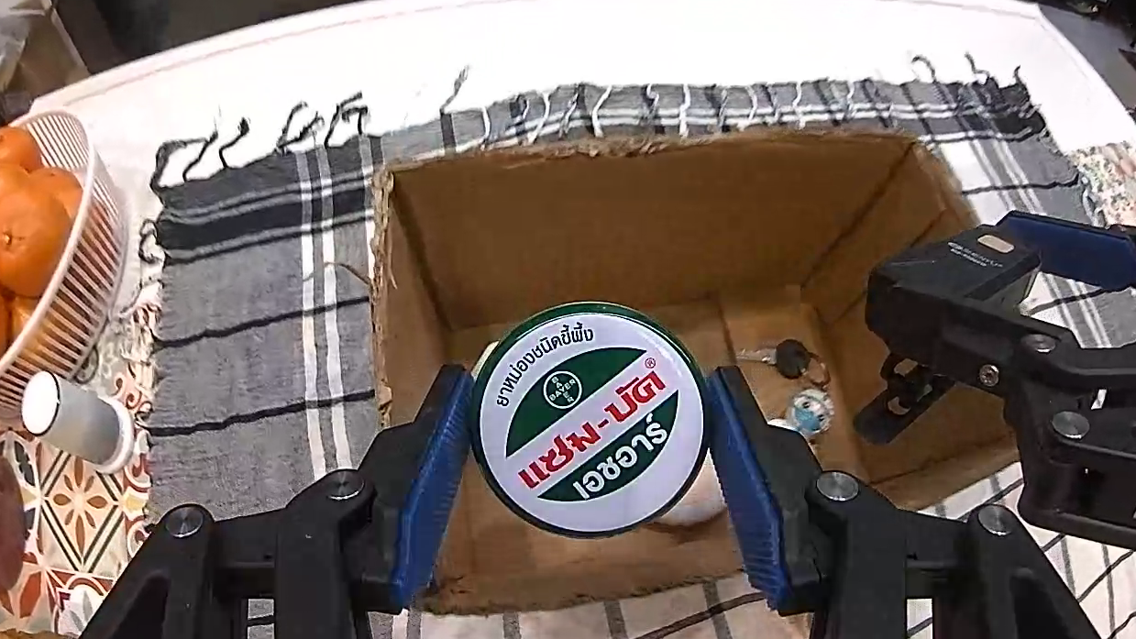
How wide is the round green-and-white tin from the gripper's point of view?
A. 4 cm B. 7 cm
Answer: A
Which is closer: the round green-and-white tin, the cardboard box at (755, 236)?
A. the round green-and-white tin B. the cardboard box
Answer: A
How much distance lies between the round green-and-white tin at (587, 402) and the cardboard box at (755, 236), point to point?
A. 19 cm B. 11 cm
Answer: A
